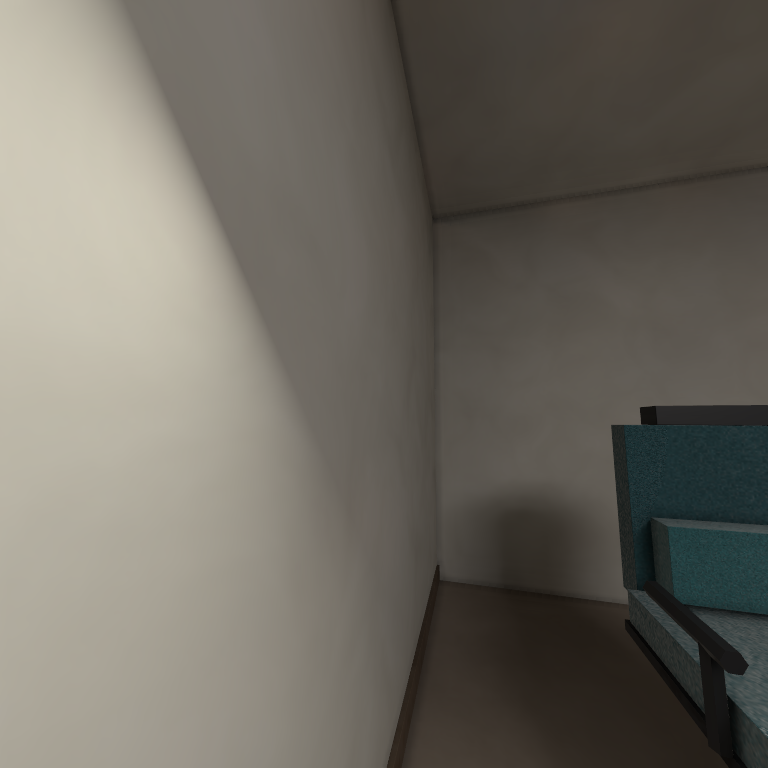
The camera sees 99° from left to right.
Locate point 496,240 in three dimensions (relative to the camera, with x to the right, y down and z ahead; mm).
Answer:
(843, -1075, 2424)

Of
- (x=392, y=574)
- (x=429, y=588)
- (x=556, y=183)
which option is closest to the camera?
(x=392, y=574)

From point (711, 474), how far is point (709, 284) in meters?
1.772

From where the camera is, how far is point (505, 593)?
207.7 cm

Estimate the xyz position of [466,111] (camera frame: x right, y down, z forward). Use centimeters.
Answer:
(43.1, -142.4, 169.1)

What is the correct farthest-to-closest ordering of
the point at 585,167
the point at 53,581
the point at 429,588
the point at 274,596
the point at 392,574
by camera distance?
the point at 585,167 > the point at 429,588 > the point at 392,574 > the point at 274,596 > the point at 53,581

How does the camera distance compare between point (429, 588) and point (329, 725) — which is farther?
point (429, 588)

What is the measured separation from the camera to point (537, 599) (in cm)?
200.9

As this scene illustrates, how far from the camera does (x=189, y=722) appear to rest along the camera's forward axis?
0.301 metres

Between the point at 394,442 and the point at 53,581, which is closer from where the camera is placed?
the point at 53,581

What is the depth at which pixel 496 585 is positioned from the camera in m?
2.152

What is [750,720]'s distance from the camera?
543 mm

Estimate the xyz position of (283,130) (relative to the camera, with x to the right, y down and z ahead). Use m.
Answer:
(-0.150, -0.379, 0.484)

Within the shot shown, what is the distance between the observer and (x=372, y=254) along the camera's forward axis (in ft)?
3.025

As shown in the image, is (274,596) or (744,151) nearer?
(274,596)

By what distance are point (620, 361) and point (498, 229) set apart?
1264mm

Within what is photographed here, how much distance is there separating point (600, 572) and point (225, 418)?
2517mm

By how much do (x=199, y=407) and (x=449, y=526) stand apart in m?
2.275

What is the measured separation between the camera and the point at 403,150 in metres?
1.431

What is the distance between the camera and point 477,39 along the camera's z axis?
1374mm

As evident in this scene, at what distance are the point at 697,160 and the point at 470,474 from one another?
7.962 ft

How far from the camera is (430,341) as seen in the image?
7.352ft

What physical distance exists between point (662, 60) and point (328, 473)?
226.9 centimetres
